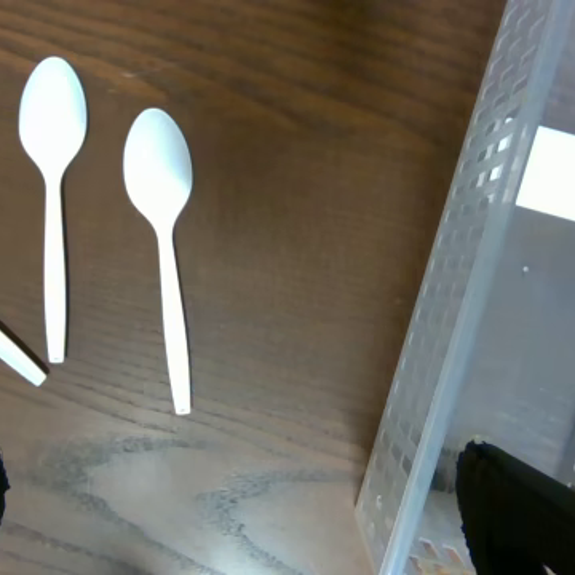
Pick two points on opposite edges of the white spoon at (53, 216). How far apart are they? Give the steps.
Physical size ≈ 16.8 cm
Edge pixels: (53, 58), (53, 361)
Apparent size = 361 − 58 = 303 px
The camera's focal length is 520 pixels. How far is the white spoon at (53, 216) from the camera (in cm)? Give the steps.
Distance = focal length × physical size ÷ apparent size = 520 × 16.8 ÷ 303 = 28.8 cm
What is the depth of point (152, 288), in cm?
28.8
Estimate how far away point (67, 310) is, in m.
0.29
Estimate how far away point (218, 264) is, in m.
0.29
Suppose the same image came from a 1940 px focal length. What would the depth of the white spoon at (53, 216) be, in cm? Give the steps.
Distance = focal length × physical size ÷ apparent size = 1940 × 16.8 ÷ 303 = 107.6 cm
